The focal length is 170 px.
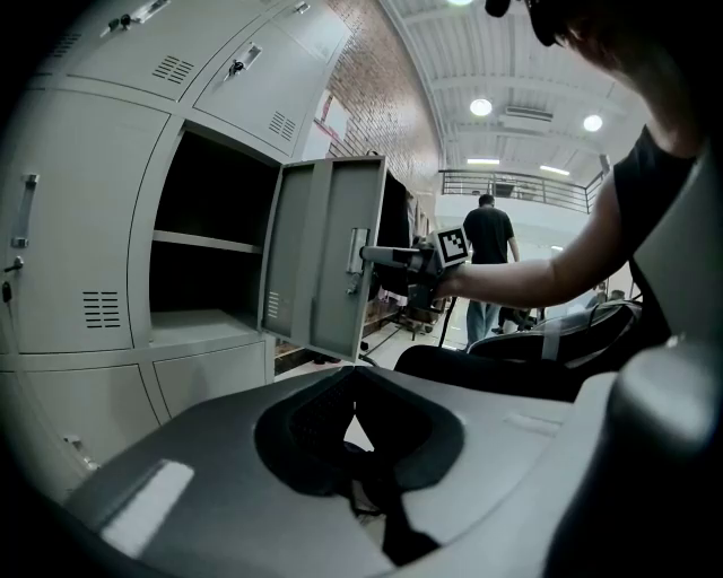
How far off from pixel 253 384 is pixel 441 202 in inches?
194.23

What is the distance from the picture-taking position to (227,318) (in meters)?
0.40

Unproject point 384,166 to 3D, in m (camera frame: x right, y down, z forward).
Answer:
(0.047, -0.247, 0.303)

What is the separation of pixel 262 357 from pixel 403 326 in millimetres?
2755

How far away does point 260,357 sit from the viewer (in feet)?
1.28

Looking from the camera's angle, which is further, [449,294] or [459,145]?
[459,145]

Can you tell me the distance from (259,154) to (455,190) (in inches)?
203.16

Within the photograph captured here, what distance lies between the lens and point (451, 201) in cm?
380.5

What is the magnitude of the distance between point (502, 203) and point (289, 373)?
4872mm

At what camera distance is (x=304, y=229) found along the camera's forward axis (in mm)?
352

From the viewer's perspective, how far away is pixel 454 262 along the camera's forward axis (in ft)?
0.87

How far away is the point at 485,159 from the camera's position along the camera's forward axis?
3229 mm

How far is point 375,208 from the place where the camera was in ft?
1.03

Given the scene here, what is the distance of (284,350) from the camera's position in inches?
41.56

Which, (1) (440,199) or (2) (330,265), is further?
(1) (440,199)

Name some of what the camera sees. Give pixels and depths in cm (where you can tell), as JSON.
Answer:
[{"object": "person", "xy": [489, 236]}, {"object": "door", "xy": [327, 255], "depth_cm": 34.5}]

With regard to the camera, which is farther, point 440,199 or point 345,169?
point 440,199

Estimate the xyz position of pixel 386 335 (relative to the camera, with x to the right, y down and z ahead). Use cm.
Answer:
(36.1, 68.5, 235.7)
